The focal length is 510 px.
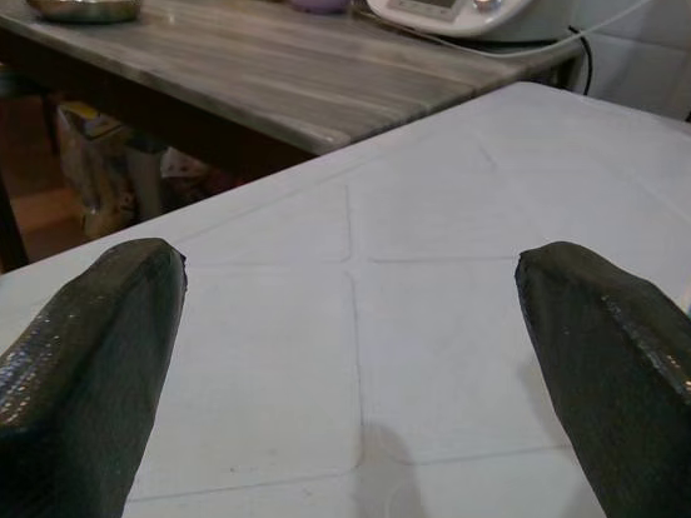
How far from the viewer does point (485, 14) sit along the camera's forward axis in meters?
0.673

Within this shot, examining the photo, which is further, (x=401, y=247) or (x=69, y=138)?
(x=69, y=138)

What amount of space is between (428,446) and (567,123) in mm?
420

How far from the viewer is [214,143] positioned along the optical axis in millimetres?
484

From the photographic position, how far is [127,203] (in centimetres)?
141.7

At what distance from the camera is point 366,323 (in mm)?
218

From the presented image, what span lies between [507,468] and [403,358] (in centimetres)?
5.5

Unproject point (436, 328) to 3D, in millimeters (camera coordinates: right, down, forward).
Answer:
(39, 29, 220)

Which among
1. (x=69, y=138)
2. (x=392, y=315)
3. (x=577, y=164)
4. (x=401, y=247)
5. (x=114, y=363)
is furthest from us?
(x=69, y=138)

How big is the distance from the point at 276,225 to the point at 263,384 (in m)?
0.112

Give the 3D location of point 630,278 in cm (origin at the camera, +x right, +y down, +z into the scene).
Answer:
(4.3, 0.3, 7.7)

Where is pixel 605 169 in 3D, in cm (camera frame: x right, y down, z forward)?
(20.4, -7.1, 39.9)

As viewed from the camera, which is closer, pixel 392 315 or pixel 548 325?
pixel 548 325

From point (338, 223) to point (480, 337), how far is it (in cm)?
10.5

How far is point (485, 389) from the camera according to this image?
0.638 feet

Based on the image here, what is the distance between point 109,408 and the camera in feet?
0.221

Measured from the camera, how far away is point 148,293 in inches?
3.21

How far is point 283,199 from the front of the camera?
303 millimetres

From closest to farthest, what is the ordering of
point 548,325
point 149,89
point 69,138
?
1. point 548,325
2. point 149,89
3. point 69,138

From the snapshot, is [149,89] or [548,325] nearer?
[548,325]

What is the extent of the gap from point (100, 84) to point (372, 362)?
1.730 feet

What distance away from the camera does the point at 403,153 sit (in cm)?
38.4
